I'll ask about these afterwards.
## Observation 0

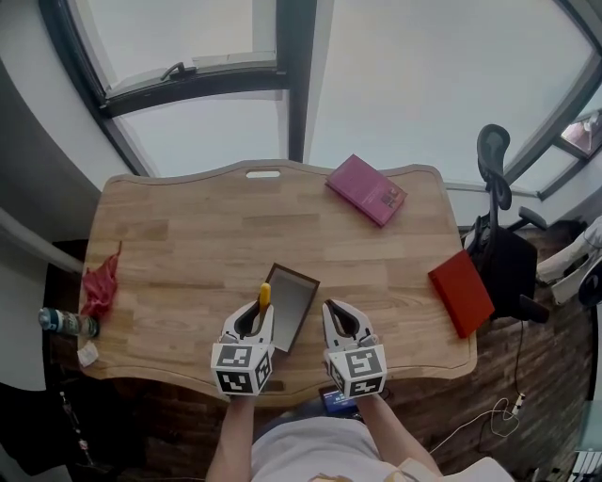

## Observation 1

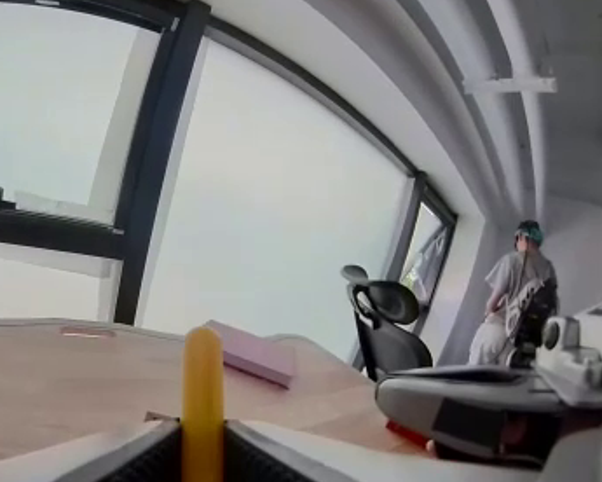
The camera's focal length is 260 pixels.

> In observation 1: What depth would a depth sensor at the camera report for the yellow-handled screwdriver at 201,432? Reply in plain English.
It's roughly 3.3 inches from the lens.
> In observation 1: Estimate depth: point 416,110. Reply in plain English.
The depth is 48.6 inches.
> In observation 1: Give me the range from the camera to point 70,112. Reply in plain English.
Estimated at 23.3 inches.
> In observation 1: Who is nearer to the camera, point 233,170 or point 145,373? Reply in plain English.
Point 145,373 sits closer.
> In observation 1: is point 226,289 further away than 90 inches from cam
no
